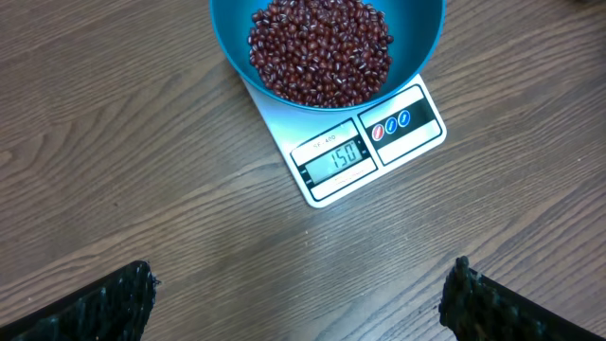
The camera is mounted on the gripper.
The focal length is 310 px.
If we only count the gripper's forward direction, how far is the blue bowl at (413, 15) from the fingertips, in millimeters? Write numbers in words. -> Two hundred eleven millimetres
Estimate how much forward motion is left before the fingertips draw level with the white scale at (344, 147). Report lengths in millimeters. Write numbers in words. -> Two hundred millimetres
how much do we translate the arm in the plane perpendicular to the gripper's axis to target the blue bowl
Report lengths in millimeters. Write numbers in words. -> Right by ninety millimetres; up by seventy-seven millimetres
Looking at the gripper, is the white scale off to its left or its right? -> Right
